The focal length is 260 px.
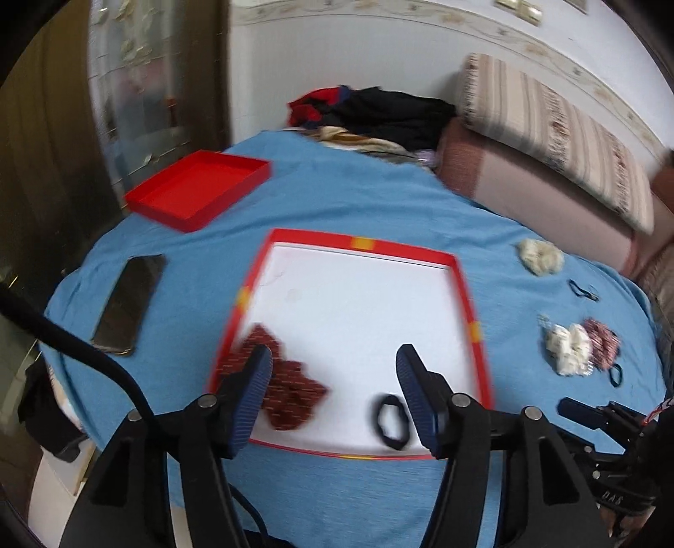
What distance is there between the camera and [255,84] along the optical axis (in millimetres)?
817

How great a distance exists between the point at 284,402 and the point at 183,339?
0.142 m

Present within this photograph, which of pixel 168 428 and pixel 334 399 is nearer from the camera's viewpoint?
pixel 168 428

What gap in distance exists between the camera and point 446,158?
58.2 cm

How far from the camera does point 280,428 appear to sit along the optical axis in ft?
0.611

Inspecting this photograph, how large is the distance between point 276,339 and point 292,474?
0.414 feet

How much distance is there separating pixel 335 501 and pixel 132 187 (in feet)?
3.071

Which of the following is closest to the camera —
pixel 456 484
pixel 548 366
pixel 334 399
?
pixel 456 484

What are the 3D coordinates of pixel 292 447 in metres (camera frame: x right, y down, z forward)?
(-0.037, 0.141, 0.188)

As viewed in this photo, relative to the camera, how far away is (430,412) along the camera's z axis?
0.234ft

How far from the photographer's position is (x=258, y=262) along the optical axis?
30.9cm

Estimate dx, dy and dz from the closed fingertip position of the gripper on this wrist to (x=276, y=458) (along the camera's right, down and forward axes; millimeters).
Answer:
(-50, 116, 51)

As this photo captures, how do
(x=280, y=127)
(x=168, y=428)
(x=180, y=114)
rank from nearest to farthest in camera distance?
(x=168, y=428)
(x=180, y=114)
(x=280, y=127)

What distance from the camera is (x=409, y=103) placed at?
61.5 cm

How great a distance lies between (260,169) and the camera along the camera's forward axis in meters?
0.455

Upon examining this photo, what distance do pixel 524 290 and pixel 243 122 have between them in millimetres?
1163

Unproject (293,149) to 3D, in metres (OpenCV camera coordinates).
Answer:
(-0.098, -0.313, 0.549)

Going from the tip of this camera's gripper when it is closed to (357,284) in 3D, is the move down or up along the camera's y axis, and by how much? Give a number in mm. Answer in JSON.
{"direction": "up", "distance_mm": 33}

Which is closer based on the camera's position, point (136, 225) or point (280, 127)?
point (136, 225)

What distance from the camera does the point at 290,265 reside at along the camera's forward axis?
32.7 centimetres

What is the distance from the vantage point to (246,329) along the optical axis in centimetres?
25.8

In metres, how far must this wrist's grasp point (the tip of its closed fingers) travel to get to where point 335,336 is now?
0.137

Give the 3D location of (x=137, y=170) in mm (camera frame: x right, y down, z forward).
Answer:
(-646, -365, 604)

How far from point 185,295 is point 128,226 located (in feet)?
0.814

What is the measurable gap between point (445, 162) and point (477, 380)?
563mm

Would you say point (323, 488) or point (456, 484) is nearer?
point (456, 484)

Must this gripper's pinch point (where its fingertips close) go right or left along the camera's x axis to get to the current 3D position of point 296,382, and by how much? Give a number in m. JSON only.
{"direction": "left", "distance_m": 0.032}
